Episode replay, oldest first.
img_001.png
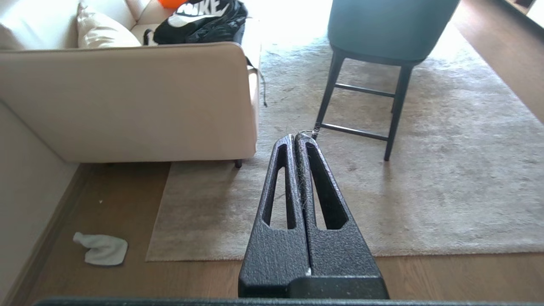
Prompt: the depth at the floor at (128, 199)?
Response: 125cm

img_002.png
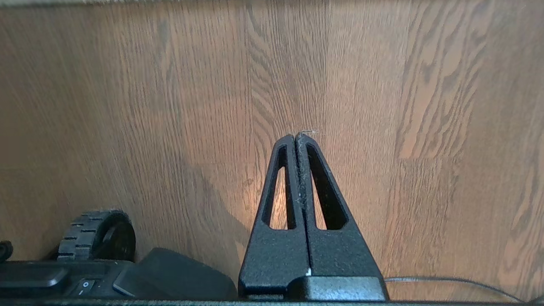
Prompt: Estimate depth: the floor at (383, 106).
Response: 46cm

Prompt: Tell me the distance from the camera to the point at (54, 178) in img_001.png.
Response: 116cm

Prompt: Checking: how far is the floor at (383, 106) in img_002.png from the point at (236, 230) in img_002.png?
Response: 36cm

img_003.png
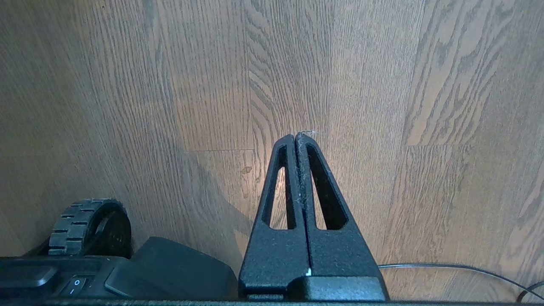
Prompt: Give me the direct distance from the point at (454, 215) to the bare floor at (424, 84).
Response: 27cm

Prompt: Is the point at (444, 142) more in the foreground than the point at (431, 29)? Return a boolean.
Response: False

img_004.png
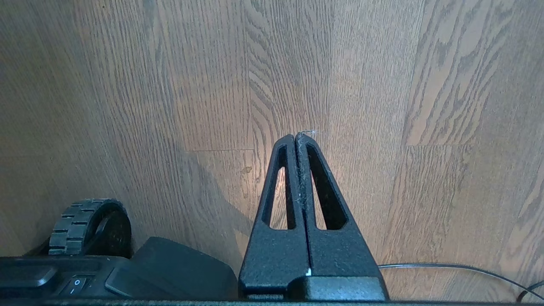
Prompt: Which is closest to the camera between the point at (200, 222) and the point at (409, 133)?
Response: The point at (409, 133)

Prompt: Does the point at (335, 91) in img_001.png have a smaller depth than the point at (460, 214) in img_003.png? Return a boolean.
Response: False

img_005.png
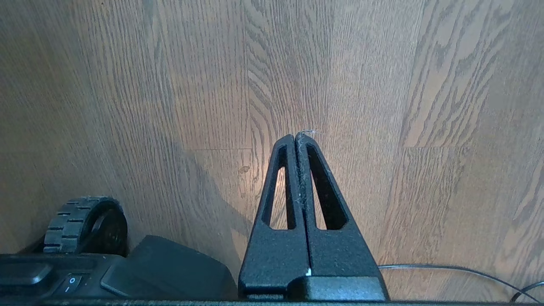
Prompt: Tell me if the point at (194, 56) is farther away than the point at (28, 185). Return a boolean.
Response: False

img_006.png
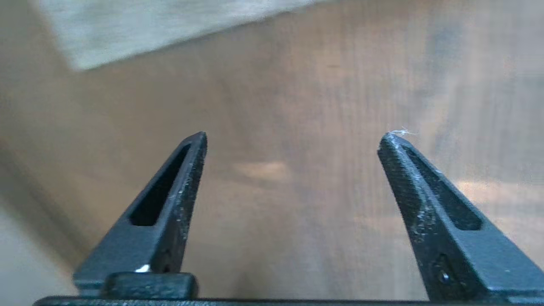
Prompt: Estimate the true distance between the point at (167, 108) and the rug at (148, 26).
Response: 9cm

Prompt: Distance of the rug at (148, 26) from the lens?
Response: 24cm

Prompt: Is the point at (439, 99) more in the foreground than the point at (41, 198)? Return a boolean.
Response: True

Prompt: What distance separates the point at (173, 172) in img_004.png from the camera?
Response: 50cm

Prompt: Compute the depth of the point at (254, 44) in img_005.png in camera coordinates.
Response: 40cm

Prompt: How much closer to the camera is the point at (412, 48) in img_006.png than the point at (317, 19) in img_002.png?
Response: 25cm

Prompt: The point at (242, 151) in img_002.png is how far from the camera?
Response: 50cm

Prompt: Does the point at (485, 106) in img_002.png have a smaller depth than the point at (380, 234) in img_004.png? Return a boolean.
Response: True

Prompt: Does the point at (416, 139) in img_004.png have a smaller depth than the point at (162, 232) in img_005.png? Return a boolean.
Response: True

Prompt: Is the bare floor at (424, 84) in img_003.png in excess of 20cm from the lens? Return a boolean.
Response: True

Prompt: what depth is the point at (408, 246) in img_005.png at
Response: 55cm

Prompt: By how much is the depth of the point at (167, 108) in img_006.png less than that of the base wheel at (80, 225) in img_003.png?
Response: 13cm

